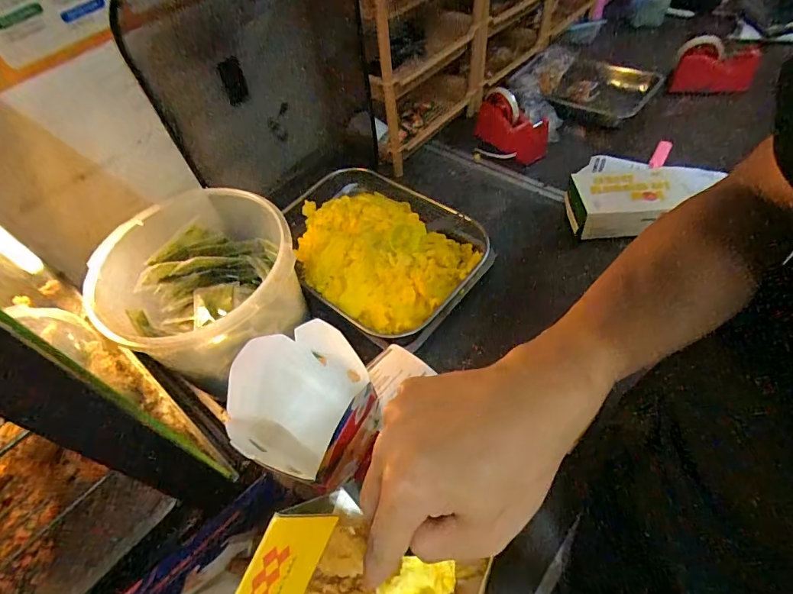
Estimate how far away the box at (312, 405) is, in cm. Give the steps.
Edges: (318, 318), (319, 491)
True size ~ 17.5 cm
Size in the image = sqrt((319 - 318)**2 + (491 - 318)**2) = 173 px
Focal length ~ 440 px
Distance = focal length * true size / size in the image = 440 * 17.5 / 173 = 44.5 cm
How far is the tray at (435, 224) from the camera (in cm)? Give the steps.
Edges: (304, 192), (457, 304)
True size ~ 32.6 cm
Size in the image = sqrt((457 - 304)**2 + (304 - 192)**2) = 190 px
Distance = focal length * true size / size in the image = 440 * 32.6 / 190 = 75.5 cm
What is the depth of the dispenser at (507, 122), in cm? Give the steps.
Edges: (503, 87), (503, 159)
True size ~ 14.8 cm
Size in the image = 159 - 87 = 72 px
Distance = focal length * true size / size in the image = 440 * 14.8 / 72 = 90.4 cm
